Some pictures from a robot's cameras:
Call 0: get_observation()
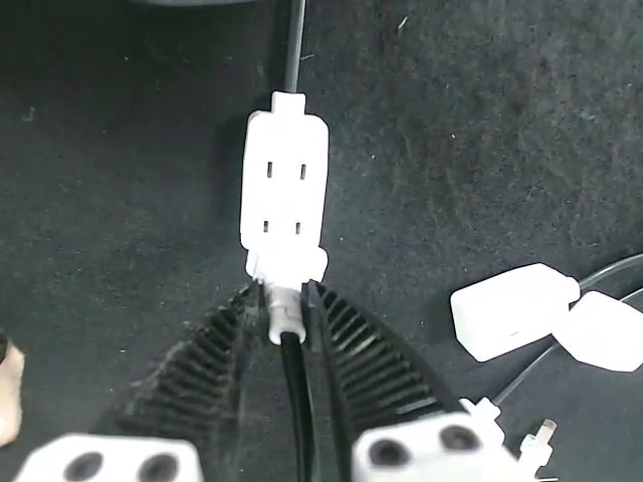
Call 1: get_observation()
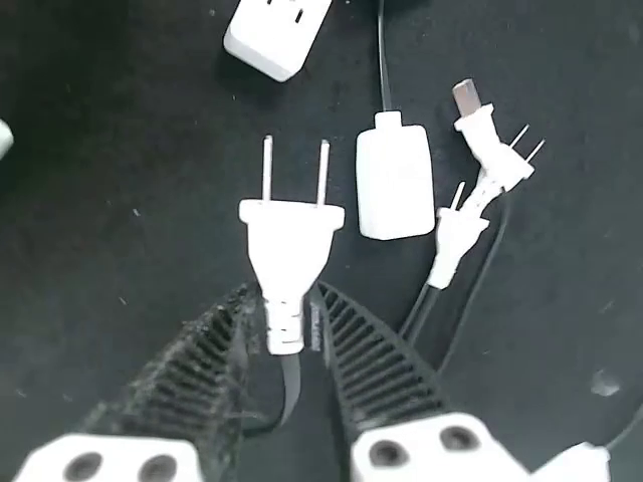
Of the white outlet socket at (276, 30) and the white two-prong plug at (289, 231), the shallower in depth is the white two-prong plug.
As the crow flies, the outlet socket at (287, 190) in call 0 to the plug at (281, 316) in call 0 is 5 cm.
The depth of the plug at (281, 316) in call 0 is 12 cm.
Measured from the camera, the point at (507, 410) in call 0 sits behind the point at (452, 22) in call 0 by 9 cm.
